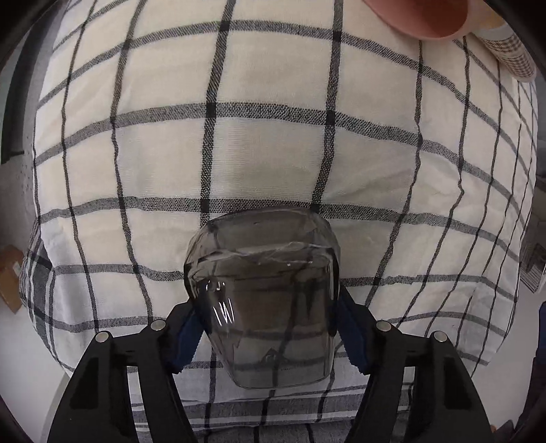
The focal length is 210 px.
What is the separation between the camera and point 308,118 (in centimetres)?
8.2

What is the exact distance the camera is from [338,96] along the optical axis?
77mm

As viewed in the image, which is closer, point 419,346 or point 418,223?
point 419,346

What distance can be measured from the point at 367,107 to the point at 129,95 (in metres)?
0.117

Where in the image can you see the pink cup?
(419,17)

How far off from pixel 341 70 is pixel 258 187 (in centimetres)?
7.0

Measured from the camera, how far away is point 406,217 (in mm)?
102

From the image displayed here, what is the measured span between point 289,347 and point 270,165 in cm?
8.6

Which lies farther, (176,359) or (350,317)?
(350,317)

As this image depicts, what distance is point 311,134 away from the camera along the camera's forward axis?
8.5 centimetres

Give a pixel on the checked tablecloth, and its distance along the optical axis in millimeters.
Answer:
(266, 153), 89 millimeters

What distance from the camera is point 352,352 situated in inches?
2.85

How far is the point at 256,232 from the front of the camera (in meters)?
0.086

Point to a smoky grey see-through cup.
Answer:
(266, 296)

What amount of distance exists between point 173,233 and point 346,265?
0.098 m

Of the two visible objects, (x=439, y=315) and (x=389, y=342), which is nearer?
(x=389, y=342)

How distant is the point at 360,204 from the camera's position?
0.325 feet

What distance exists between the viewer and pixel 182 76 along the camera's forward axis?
0.071 m

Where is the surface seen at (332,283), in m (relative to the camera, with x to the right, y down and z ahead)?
(0.025, 0.021, 0.081)

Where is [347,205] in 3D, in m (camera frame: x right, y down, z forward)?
(0.038, -0.013, 0.099)
